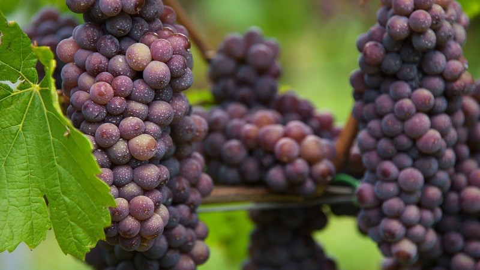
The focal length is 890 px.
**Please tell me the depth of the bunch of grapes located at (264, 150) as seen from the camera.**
The range from the camera to the bunch of grapes located at (264, 150) is 49.5 centimeters.

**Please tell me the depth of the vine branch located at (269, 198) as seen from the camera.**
The range from the camera to the vine branch located at (269, 198) is 49.6 centimeters.

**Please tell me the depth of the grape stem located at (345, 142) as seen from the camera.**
The range from the camera to the grape stem located at (345, 142) is 49.2 centimeters.

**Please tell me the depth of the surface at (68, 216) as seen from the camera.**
The range from the camera to the surface at (68, 216) is 39.2 centimeters.

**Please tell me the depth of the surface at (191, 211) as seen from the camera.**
The range from the camera to the surface at (191, 211) is 42.4 centimeters.

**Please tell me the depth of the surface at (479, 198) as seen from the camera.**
The range from the camera to the surface at (479, 198) is 45.1 centimeters.

